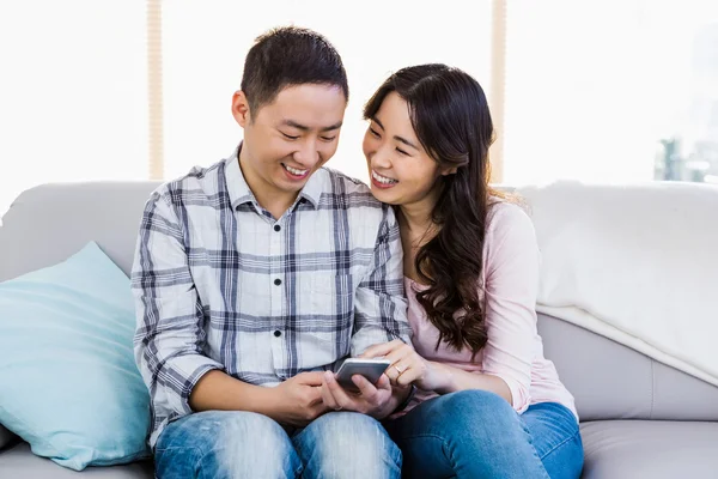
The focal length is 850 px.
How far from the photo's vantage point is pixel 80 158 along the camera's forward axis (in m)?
3.60

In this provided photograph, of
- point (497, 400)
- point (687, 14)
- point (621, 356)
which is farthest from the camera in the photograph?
point (687, 14)

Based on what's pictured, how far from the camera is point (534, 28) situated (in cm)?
345

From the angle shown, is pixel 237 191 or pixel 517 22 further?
pixel 517 22

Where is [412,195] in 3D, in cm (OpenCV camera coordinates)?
(10, -8, 163)

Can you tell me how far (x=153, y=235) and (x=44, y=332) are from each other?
0.95 feet

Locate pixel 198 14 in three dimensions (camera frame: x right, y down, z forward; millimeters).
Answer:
(-662, -923, 3494)

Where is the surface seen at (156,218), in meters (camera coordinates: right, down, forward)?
(-0.37, -0.04, 1.54)

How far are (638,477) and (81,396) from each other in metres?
0.99

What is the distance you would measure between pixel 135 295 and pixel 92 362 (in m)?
0.16

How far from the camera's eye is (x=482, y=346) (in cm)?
166

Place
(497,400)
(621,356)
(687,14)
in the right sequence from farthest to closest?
(687,14) → (621,356) → (497,400)

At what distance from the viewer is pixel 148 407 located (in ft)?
5.21

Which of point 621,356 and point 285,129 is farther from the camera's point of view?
point 621,356

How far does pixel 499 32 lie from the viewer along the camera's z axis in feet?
11.3

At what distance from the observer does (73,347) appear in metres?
1.58

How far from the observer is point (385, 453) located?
4.36 feet

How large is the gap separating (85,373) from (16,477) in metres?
0.24

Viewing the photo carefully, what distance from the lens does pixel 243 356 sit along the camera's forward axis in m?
1.54

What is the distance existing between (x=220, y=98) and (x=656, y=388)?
2244 mm

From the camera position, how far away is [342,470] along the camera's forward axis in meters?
1.28

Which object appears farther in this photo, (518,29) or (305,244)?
(518,29)

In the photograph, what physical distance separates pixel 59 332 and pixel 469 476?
812mm
